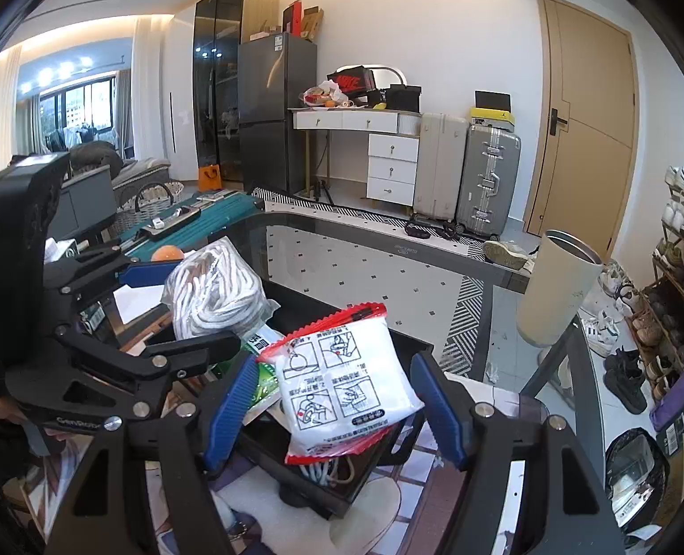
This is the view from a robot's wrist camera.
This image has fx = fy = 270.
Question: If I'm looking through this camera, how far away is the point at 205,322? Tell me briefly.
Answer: Estimated at 13.3 cm.

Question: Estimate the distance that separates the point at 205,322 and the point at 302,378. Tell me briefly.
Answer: They're about 7.1 cm apart.

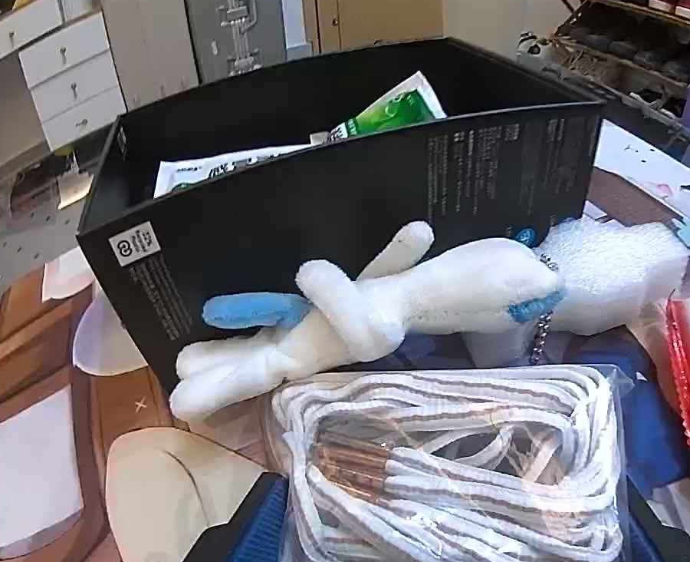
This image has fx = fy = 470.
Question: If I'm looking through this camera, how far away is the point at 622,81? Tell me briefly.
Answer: Estimated at 146.6 cm.

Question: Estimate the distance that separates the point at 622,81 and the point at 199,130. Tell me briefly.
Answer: They're about 180.3 cm apart.

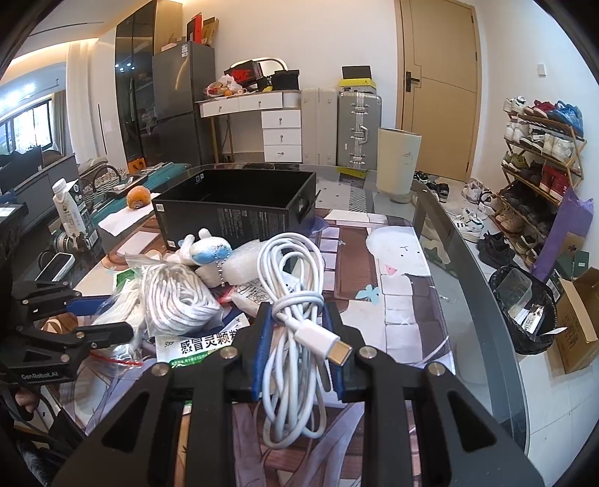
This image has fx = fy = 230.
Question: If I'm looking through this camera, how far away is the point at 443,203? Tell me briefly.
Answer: Estimated at 146.2 cm.

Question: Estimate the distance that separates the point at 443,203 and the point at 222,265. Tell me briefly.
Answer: They're about 176.5 cm apart.

